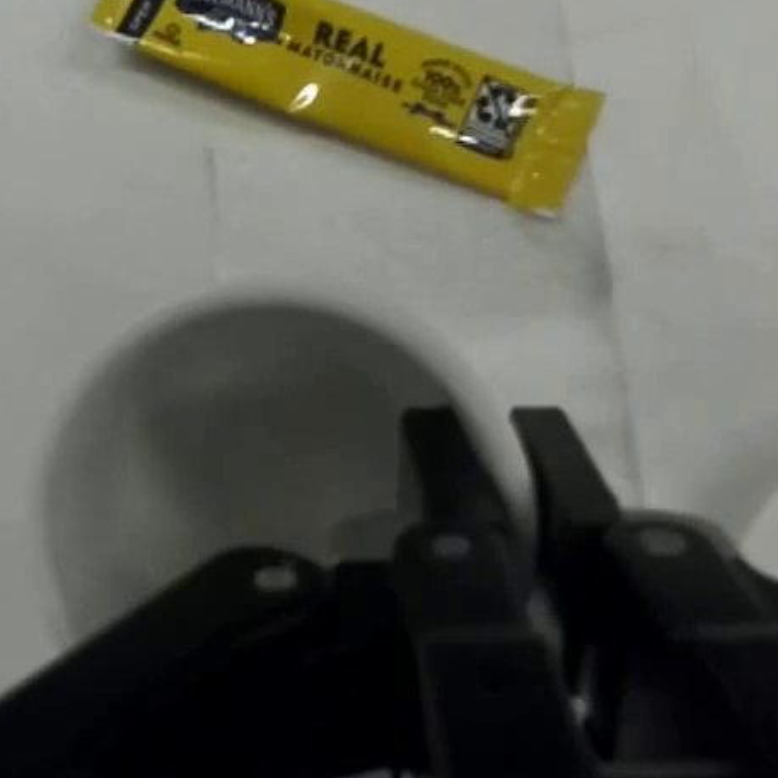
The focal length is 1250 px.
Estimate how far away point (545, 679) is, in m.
0.098
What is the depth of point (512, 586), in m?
0.121
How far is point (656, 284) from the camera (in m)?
0.261
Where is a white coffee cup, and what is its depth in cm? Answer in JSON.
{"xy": [239, 434], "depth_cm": 20.5}
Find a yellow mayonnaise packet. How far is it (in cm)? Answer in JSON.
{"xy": [352, 69], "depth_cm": 26.6}
